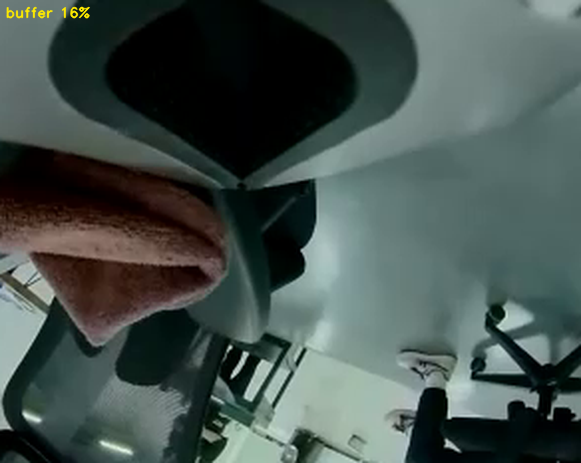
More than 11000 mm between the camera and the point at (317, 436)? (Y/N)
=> N
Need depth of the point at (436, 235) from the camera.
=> The depth is 904 mm.
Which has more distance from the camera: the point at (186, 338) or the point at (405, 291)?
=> The point at (405, 291) sits farther back.
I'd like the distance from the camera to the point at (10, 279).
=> Depth: 651 mm.
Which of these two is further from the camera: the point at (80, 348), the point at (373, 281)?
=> That would be the point at (373, 281).
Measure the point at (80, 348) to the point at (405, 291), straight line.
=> approx 1063 mm
